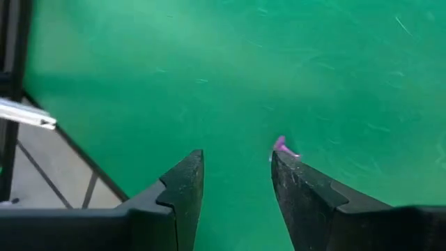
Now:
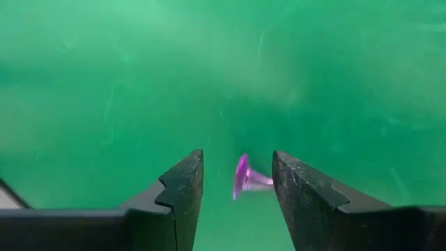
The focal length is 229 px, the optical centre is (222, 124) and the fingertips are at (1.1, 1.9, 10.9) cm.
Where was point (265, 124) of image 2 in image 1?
[298, 116]
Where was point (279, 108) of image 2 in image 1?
[314, 104]
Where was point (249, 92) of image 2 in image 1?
[284, 93]
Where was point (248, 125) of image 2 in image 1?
[286, 116]
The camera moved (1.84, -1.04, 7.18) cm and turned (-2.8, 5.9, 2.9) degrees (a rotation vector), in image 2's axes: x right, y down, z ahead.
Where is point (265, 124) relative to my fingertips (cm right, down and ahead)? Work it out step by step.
In image 1: (298, 116)
Lens distortion: too large to triangulate
Depth ≈ 11.7 cm
Right of the camera = (x - centre x) × depth / focal length = (265 - 222) × 11.7 / 229 = 2.2 cm
Down from the camera = (y - centre y) × depth / focal length = (124 - 124) × 11.7 / 229 = 0.0 cm
Offset = (right, down, depth) - fingertips = (2.2, 0.0, 11.7) - (1.1, 1.9, 10.9) = (1.1, -1.9, 0.8) cm
Would the fingertips close on that exact spot? maybe
